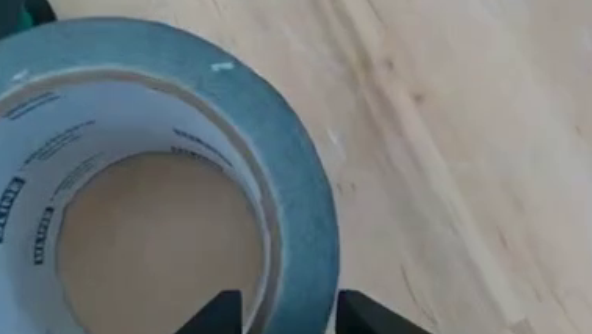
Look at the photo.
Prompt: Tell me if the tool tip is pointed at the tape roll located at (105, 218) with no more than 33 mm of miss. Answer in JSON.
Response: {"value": false}

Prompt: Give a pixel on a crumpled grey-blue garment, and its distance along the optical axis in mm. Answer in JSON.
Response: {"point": null, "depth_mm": null}

